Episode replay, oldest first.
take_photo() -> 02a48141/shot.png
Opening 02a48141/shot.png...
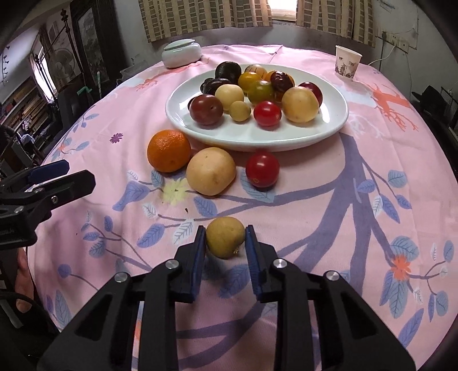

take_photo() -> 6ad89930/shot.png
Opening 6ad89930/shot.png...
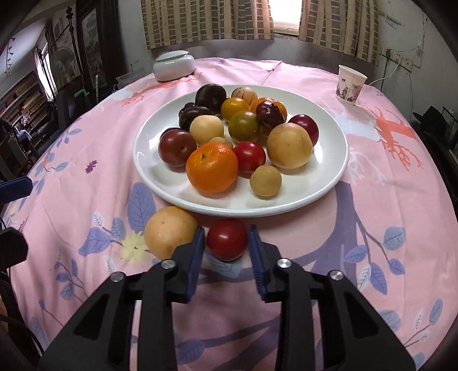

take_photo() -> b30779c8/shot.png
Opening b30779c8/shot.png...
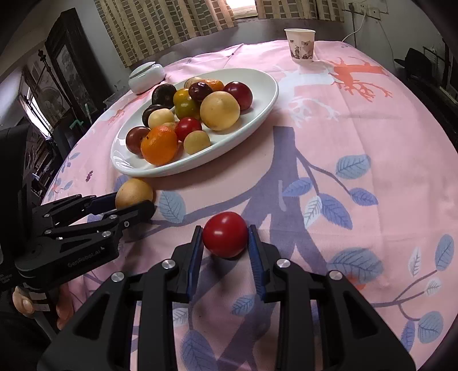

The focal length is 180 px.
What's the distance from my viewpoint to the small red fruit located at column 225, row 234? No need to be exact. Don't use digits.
Four inches
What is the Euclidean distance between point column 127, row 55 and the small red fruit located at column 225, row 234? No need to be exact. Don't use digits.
Sixty inches
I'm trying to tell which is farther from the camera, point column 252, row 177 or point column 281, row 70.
Point column 281, row 70
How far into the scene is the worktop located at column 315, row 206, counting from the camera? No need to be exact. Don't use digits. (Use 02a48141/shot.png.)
Five inches
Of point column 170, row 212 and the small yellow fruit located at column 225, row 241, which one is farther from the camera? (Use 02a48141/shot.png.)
Point column 170, row 212
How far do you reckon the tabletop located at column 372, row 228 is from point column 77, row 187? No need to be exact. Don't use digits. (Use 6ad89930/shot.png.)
Fourteen inches
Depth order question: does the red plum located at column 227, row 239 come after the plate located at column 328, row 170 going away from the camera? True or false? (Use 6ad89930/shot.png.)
False
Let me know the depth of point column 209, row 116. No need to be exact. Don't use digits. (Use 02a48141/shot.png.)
Eight inches
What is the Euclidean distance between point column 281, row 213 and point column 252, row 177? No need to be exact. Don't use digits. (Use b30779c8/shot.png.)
Two inches
